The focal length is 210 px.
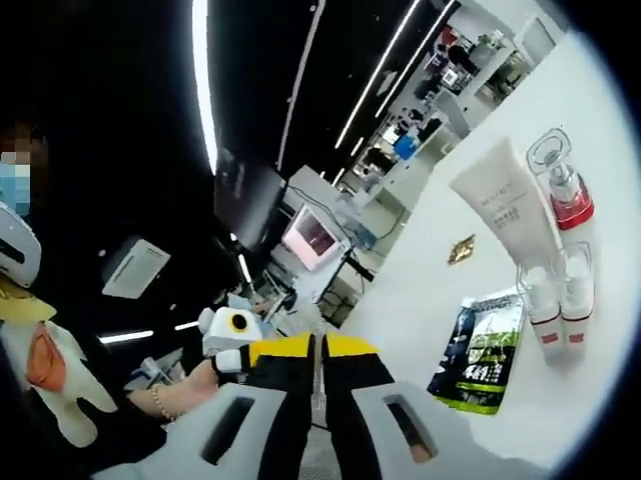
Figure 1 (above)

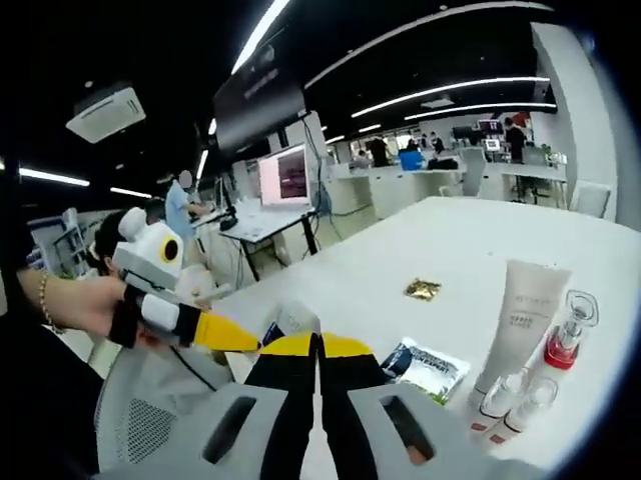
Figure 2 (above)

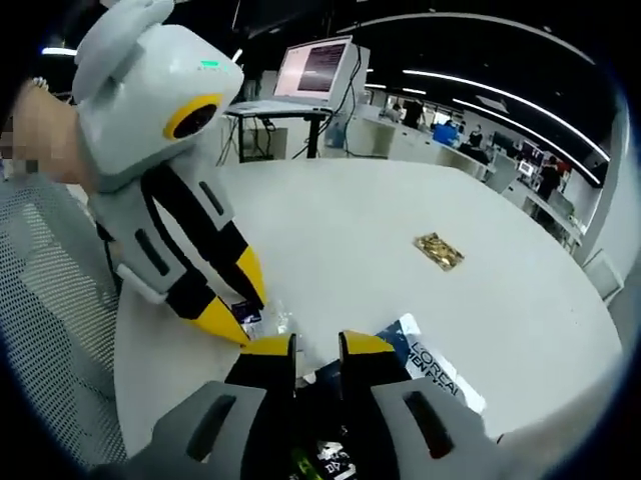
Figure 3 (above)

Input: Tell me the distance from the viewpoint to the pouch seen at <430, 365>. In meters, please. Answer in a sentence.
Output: I'd estimate 0.13 m.
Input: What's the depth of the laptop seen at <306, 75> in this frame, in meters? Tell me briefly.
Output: About 0.52 m from the camera.
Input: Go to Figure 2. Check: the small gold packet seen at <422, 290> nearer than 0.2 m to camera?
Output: no
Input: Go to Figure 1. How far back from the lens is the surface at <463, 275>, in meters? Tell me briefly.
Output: Maybe 0.31 m.
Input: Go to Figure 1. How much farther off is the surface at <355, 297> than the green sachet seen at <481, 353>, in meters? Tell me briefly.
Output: Something like 2.02 m.
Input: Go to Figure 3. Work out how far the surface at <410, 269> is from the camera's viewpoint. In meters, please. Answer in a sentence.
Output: It's about 0.22 m away.
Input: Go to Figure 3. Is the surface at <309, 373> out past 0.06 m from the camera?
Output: yes
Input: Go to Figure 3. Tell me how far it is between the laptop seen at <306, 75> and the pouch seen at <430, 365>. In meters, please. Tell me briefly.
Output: About 0.75 m apart.
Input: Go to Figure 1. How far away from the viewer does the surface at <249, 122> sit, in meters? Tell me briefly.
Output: Looks like 2.60 m.
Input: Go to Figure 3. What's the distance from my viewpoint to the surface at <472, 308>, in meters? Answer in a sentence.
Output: It's about 0.18 m away.
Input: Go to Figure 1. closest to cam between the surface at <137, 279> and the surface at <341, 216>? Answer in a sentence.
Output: The surface at <137, 279> sits closer.
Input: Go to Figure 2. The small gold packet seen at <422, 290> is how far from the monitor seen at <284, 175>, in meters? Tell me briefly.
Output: ~0.64 m
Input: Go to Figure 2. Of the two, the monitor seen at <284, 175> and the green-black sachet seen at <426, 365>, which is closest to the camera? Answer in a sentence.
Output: The closer one is the green-black sachet.
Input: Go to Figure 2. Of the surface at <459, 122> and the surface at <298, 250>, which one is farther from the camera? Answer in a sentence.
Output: That's the surface at <459, 122>.
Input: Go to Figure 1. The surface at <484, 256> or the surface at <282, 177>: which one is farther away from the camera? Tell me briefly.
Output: The surface at <282, 177>, by depth.
